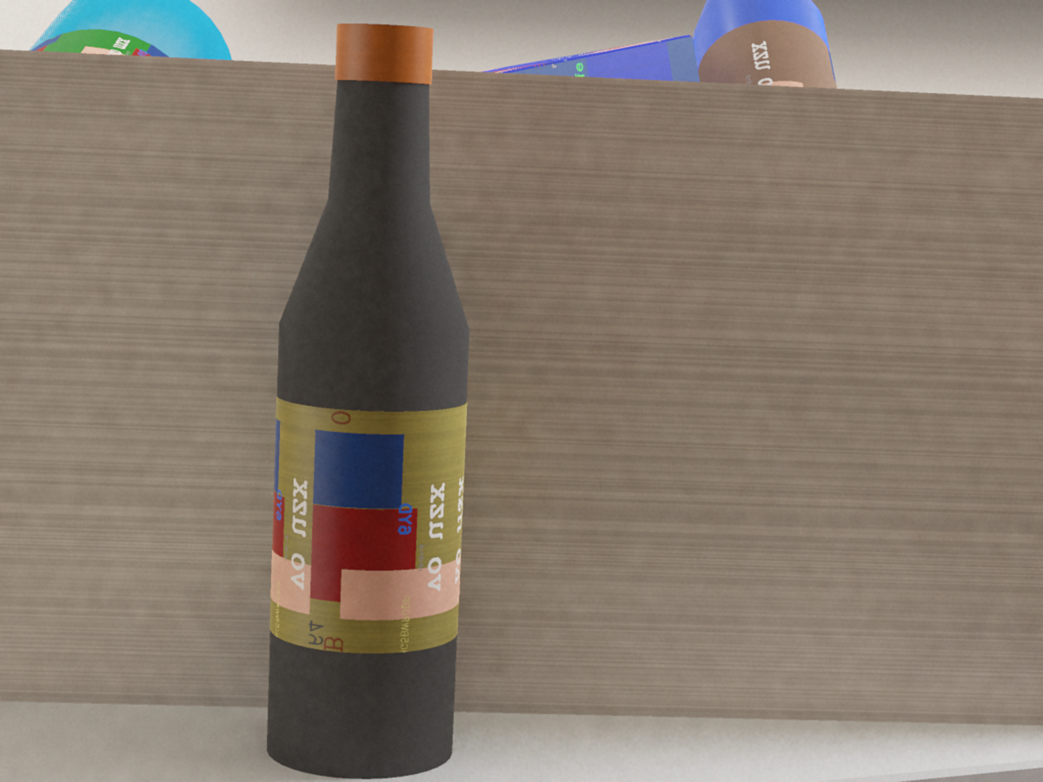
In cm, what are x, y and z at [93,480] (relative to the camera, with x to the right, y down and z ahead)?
(-14.5, 3.0, 67.6)

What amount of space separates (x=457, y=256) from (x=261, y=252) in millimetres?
66

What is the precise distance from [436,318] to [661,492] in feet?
0.40

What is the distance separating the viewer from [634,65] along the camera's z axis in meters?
0.81

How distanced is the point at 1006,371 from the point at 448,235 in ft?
0.65

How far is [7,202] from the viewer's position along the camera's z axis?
0.66 m

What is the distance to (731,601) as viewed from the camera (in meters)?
0.70

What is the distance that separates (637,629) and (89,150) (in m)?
0.25

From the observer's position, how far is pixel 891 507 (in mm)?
697

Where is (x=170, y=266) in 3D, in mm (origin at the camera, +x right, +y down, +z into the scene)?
(-117, -42, 669)

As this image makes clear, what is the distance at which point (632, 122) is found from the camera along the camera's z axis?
2.208 feet

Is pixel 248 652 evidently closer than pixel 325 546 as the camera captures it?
No

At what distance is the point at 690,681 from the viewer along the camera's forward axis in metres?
0.70

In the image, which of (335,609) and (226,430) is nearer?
(335,609)

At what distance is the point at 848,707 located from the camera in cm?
70.5

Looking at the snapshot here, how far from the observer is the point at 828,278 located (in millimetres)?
685

